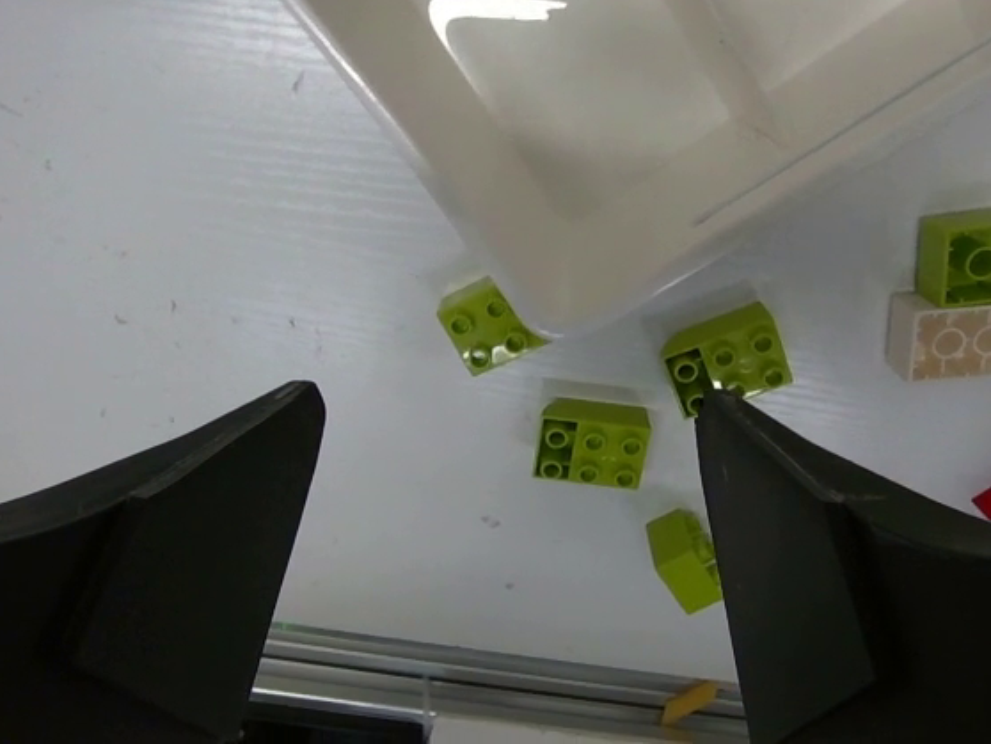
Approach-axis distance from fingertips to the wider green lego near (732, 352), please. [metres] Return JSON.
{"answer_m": 0.085}
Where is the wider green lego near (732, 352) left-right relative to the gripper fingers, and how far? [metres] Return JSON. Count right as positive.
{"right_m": 0.086}
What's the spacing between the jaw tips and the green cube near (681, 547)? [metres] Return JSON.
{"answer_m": 0.192}
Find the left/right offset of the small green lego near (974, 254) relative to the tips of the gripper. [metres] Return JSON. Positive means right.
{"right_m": 0.173}
